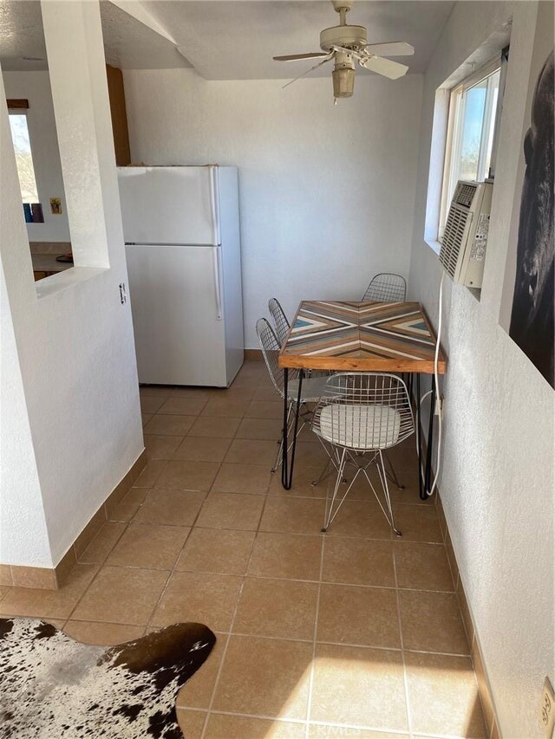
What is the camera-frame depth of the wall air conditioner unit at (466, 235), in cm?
195.7
